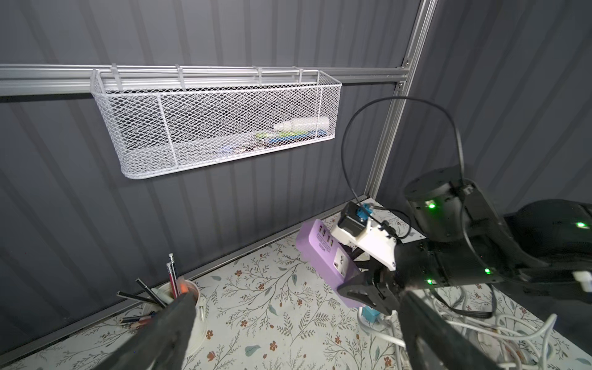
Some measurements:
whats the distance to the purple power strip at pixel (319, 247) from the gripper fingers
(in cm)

23.2

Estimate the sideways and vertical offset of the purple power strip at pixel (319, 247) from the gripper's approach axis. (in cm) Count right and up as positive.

3.7, -13.8

